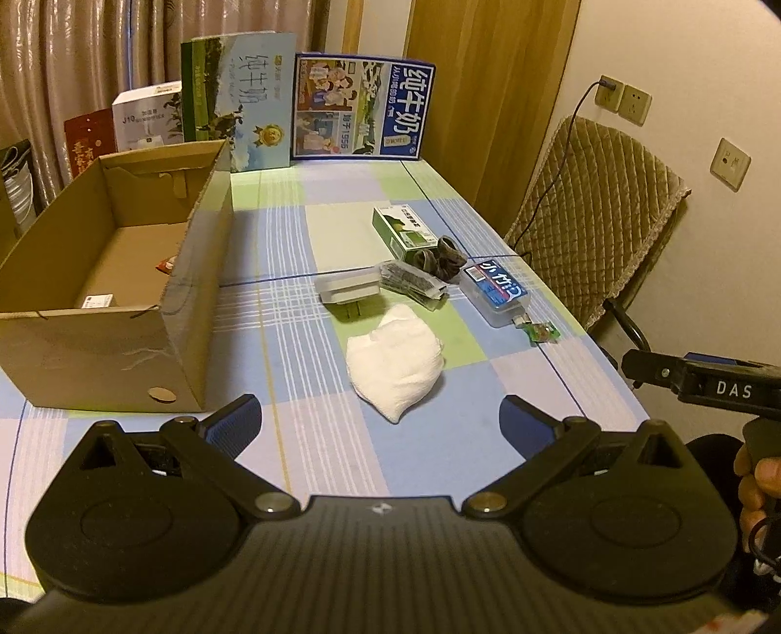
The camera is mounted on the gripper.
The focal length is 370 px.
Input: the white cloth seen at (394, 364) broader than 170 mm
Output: no
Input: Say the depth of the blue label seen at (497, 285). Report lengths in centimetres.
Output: ~42.0 cm
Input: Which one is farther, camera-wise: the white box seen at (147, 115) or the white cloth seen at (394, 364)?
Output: the white box
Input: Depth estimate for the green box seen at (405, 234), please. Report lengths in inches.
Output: ~19.0 in
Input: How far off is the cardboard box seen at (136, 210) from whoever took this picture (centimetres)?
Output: ~45.5 cm
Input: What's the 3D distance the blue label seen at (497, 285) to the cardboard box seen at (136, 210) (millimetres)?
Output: ~531 mm
